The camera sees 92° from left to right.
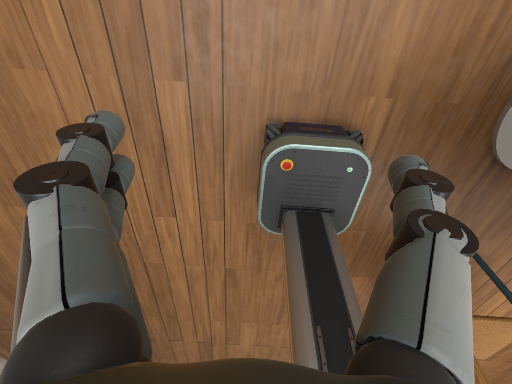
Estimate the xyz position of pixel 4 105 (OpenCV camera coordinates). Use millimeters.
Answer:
(-1097, -377, 1078)

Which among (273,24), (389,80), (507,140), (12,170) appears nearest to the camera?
(273,24)

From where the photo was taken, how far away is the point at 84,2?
853mm

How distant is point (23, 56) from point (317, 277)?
1367 mm

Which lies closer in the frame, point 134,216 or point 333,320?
point 333,320

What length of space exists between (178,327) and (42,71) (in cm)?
214.3

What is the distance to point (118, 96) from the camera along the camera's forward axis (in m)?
1.039

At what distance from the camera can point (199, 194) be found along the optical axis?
4.382 feet

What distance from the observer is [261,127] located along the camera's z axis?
3.610 feet

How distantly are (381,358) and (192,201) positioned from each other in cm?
137.1

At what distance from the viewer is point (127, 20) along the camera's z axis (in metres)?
0.880

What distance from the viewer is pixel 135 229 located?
1.513 m

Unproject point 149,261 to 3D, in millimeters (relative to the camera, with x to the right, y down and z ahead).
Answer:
(-731, 477, 1695)

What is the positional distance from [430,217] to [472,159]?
1.455 meters

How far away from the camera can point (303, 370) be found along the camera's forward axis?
1.47 inches

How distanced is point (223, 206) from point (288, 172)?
557mm

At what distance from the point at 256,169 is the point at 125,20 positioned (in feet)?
2.520

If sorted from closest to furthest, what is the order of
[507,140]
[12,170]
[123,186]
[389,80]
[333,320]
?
1. [123,186]
2. [333,320]
3. [389,80]
4. [507,140]
5. [12,170]

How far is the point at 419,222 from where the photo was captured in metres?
0.079

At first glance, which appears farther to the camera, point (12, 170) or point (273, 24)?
point (12, 170)

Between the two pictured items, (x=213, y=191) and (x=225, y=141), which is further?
(x=213, y=191)

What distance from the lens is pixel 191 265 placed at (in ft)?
5.600

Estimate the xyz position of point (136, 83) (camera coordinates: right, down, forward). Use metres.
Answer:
(-0.487, -0.442, 1.006)
